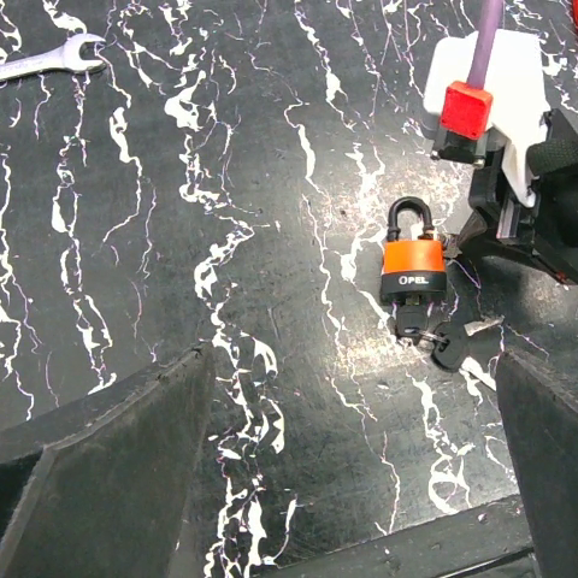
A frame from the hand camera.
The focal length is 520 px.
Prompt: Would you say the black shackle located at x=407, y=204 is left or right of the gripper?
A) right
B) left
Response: A)

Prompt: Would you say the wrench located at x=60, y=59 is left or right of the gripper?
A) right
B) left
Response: B)

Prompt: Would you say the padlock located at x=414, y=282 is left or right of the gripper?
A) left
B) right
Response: B)

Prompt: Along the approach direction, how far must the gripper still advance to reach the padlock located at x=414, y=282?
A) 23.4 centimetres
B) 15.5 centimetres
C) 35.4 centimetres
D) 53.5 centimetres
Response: B)

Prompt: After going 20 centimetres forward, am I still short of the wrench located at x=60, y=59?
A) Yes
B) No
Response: A)

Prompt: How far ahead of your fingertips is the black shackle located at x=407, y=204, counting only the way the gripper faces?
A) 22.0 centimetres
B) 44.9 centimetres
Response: A)

